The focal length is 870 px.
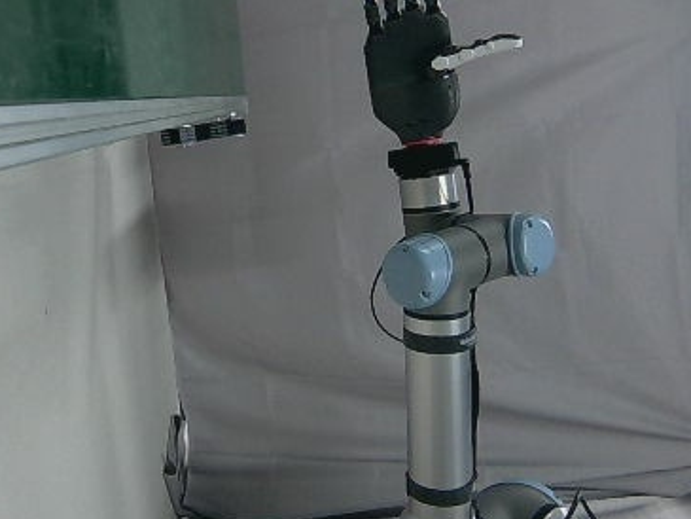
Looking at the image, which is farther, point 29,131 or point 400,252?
point 400,252

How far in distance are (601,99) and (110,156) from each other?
79.1cm

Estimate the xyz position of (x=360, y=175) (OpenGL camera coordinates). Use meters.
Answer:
(0.025, 0.140, -1.451)

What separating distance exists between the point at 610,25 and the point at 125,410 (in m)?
0.956

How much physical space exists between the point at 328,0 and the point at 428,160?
454 mm

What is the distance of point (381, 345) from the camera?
152.8 cm

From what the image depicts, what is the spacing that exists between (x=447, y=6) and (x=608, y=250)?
48.2cm

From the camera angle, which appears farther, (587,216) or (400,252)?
(587,216)

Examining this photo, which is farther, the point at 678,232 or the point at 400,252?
the point at 678,232

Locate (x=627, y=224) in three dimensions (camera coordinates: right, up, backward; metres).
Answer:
(0.460, 0.060, -1.489)

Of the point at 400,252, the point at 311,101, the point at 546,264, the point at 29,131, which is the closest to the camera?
the point at 29,131

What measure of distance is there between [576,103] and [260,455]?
0.805 meters

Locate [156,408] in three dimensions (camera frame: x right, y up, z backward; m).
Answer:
(-0.294, -0.231, -1.356)

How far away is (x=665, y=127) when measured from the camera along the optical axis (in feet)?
4.791

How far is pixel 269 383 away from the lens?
60.88 inches

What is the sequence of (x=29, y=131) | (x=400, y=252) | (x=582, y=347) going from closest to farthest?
1. (x=29, y=131)
2. (x=400, y=252)
3. (x=582, y=347)

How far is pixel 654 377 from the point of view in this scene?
1.545m

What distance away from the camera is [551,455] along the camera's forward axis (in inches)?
61.76

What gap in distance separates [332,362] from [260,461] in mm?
219

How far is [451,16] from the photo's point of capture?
1.416 meters

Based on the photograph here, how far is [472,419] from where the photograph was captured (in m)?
1.055

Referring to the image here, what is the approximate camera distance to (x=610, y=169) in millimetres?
1470

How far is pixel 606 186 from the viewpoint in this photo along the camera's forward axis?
58.10 inches
